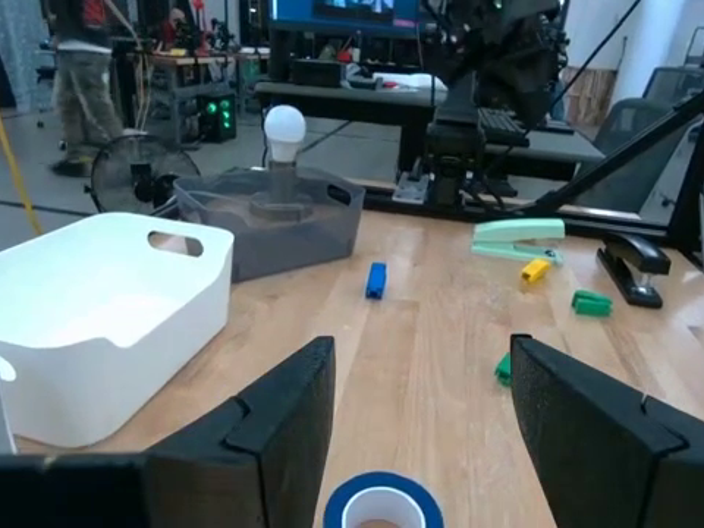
Query: How much lateral travel brings the tool tip in line with the blue tape roll at 377,493 (m)? Use a full sentence.
Result: Laterally, the blue tape roll at 377,493 lies away from the gripper tips by 0.010 meters left.
Query: vertical distance from gripper axis to the blue tape roll at 377,493 (end-effector frame) (m)? Use a full sentence.
Result: On the wrist cam picture, the blue tape roll at 377,493 is away from where the fingers aim, vertically, by 0.143 meters down.
Query: How far must you still advance to be level with the blue tape roll at 377,493 (m)? Use a full sentence.
Result: Counting only the direction the gripper points, the blue tape roll at 377,493 is ahead of the jaw tips by 0.099 meters.
Query: How far in front of the end effector tip, along its axis, is the white bin at 90,310 (m)? Use a full sentence.
Result: Projected onto the approach axis, the distance from the fingertips to the white bin at 90,310 comes to 0.283 meters.
